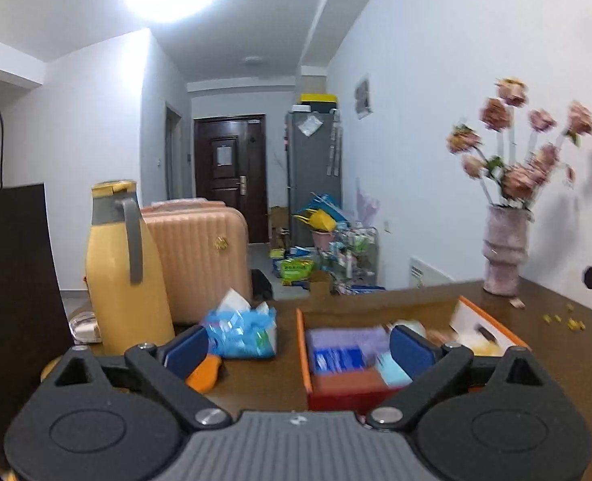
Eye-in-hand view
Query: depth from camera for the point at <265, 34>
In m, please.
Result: From the lens, the point at <265, 34> is about 2.807 m away.
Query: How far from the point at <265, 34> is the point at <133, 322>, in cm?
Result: The distance of the point at <133, 322> from the point at <265, 34> is about 343.1 cm.
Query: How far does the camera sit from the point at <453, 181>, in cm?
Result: The depth of the point at <453, 181> is 124.0 cm.
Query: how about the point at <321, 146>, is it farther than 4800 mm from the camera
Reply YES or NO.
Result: NO
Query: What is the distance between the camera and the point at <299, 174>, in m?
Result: The camera is separated from the point at <299, 174> by 3.158 m.
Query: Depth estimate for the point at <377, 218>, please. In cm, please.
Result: Along the camera's viewing axis, the point at <377, 218> is 225.4 cm out.
